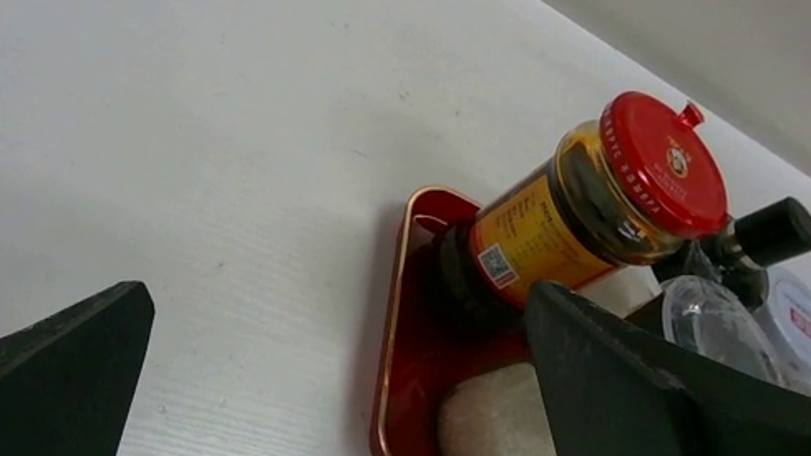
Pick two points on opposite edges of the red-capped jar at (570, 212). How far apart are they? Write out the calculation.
Physical size ≈ 14.0 cm
Edge pixels: (427, 284), (703, 146)
Size in pixels = √((703 − 427)² + (284 − 146)²) = 309 px
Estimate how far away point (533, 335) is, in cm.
14.5
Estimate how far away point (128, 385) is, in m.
0.138
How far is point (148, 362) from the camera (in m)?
0.252
